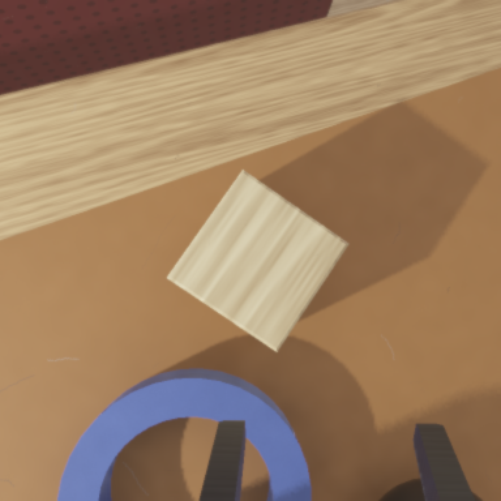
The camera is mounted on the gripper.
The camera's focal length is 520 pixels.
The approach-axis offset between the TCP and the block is 9 cm.
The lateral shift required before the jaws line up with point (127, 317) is 9 cm to the left.
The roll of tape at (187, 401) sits 12 cm from the gripper's fingertips.
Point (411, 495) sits 12 cm from the gripper's fingertips.
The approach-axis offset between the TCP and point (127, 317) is 11 cm.
